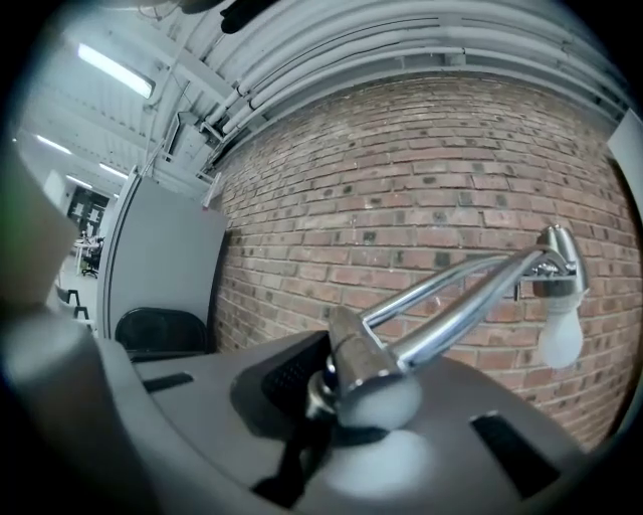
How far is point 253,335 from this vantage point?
1.836ft

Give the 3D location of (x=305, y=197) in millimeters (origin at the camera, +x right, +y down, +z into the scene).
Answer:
(-77, -241, 589)

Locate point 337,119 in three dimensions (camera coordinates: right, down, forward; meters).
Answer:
(0.065, -0.735, 0.643)

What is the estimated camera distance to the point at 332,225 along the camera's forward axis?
0.497 metres

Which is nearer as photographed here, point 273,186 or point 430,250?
point 430,250

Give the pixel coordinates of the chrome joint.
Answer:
(354, 366)

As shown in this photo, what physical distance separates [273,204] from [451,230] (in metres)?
0.700

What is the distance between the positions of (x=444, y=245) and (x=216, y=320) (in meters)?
1.085

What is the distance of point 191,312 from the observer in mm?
580

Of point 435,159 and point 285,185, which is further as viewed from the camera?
point 285,185

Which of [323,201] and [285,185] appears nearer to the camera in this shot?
[323,201]

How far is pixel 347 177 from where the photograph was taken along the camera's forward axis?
1.686ft

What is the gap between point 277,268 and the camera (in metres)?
0.571

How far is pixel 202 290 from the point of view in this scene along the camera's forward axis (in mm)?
640

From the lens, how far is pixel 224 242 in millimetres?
859

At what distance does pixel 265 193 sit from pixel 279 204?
17.2 cm

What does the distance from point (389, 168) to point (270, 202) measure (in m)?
0.549

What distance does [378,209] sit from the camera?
0.432 metres

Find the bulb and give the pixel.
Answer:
(560, 337)
